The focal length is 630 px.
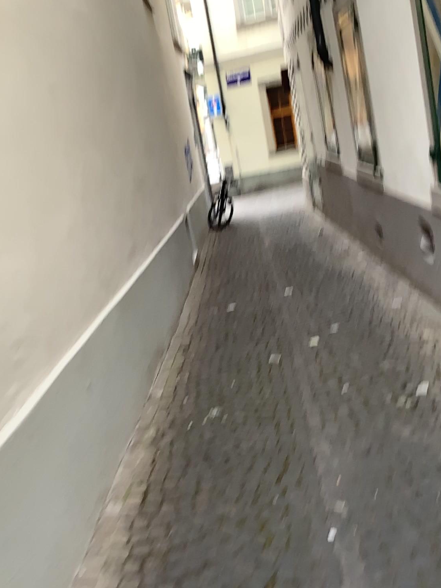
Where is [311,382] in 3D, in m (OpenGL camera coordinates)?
(0.56, -0.55, -3.95)

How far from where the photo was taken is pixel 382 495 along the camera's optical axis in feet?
8.57

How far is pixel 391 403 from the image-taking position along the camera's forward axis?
135 inches

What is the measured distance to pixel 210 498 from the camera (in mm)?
2806

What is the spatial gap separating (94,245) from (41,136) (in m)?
0.81

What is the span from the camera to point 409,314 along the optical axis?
4812 millimetres

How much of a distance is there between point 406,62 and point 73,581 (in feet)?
12.7

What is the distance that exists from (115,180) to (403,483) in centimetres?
276

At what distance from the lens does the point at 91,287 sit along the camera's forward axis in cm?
341

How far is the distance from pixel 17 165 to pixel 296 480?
1827 millimetres

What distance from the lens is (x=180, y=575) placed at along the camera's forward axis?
91.0 inches

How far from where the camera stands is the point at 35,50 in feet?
9.91

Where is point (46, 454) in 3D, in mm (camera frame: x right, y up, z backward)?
(-646, -596, -2341)

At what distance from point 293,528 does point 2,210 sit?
168 centimetres

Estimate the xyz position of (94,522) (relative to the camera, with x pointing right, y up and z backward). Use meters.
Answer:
(-0.54, -0.98, -2.70)

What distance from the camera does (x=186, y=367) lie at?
4.56 metres

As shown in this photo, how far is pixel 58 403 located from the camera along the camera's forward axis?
2.56 meters

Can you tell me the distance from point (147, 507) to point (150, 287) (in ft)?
7.00
